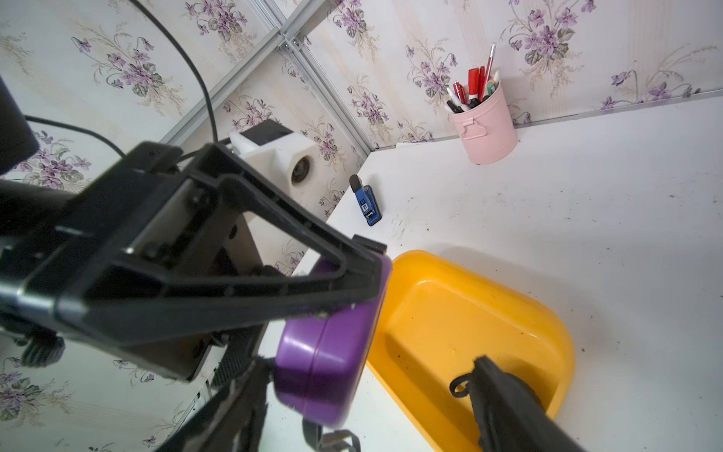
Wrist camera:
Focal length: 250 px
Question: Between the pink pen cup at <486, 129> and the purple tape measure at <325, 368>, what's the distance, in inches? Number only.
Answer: 18.1

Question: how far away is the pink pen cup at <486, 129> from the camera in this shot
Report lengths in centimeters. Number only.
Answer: 43.4

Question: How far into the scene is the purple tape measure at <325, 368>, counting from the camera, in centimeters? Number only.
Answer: 9.0

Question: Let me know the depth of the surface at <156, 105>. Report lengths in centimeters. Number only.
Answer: 53.7

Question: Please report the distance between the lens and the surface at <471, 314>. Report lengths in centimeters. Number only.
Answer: 34.1

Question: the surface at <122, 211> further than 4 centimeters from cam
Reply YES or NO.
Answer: YES

